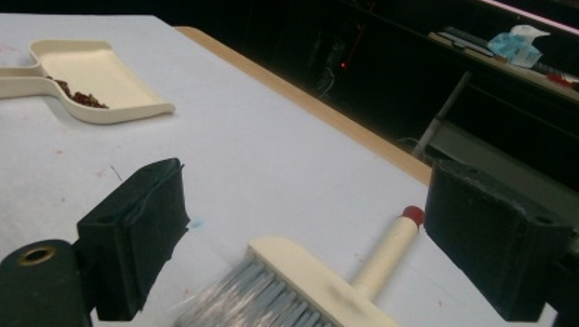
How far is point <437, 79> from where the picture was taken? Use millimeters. 1568 millimeters
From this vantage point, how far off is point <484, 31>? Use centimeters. 146.6 centimeters
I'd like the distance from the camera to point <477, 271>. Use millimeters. 79 millimeters
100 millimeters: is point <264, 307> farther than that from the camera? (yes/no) Yes
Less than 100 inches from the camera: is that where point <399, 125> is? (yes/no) Yes
